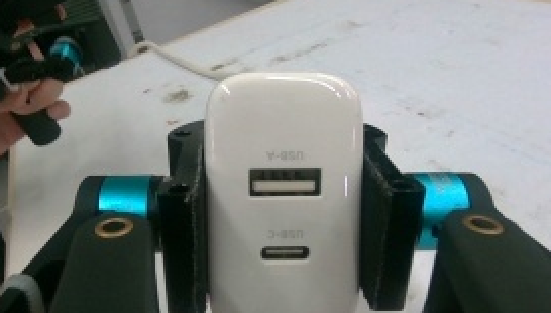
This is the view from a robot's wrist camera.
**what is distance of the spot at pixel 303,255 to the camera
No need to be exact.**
about 4 inches

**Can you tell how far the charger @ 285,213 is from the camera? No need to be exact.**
about 4 inches

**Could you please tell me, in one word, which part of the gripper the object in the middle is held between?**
Jaws

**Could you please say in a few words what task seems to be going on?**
Gripping a white USB charger

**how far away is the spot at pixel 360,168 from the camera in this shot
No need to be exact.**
about 4 inches

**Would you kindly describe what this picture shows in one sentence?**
A white charger with a USB-A port and a USB-C port is held between black gripper fingers above a scuffed white table, with a person's hand at the upper left.

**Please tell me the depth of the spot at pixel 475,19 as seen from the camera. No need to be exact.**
about 17 inches

